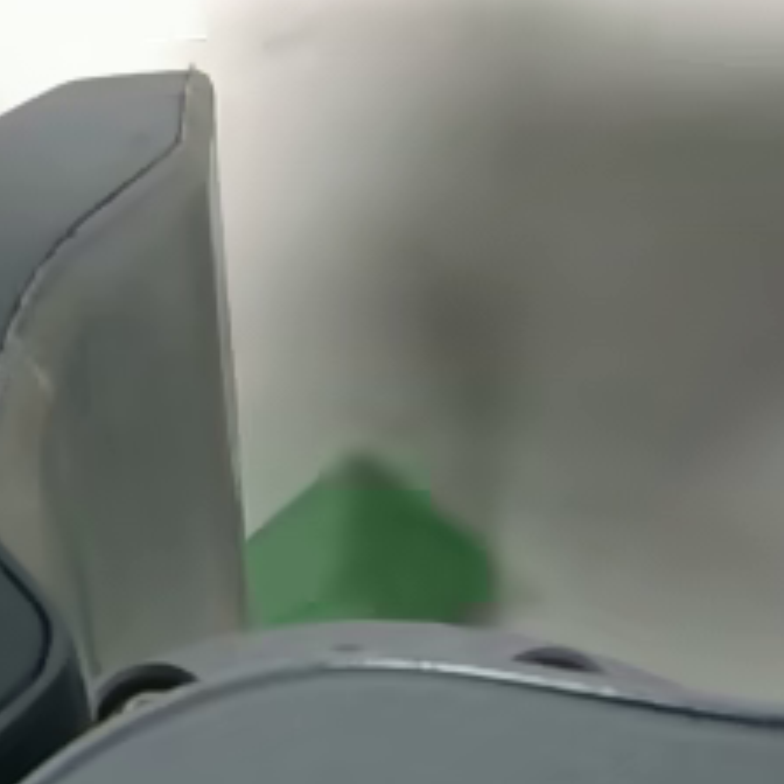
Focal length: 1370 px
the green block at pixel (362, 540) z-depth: 290 mm.
